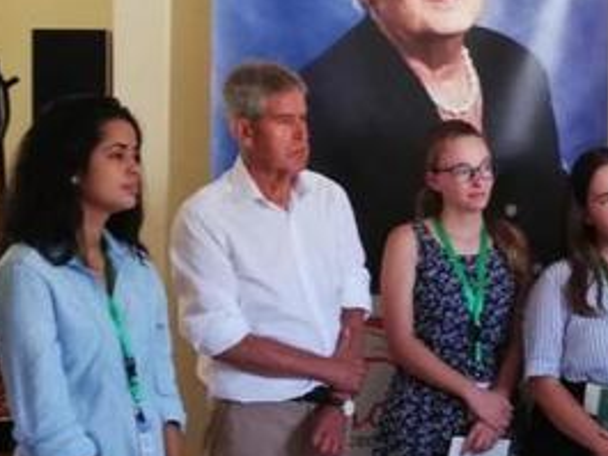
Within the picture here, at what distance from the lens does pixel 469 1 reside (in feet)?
15.1

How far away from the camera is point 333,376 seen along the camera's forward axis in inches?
147

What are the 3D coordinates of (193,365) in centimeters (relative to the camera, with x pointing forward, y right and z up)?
(480, -30, -38)

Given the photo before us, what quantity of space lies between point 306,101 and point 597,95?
0.87m

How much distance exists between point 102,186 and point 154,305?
26 centimetres

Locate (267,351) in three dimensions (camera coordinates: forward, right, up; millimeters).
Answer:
(3689, -77, -266)

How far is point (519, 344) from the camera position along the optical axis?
12.8ft

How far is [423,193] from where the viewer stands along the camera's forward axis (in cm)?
400

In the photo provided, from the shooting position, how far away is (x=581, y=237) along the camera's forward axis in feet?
12.6

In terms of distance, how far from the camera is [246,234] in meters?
3.74

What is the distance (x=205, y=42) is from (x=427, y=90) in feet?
2.10

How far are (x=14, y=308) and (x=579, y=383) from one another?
51.8 inches

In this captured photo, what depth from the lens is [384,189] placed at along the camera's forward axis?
4.58 m

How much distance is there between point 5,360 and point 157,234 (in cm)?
172

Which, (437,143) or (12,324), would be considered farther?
(437,143)

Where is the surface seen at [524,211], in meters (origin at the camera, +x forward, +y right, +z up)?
(4.58, 0.59, 0.05)

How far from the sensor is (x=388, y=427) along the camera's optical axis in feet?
12.9

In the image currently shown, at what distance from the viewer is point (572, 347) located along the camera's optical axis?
3.79 m

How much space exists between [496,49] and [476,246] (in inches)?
33.9
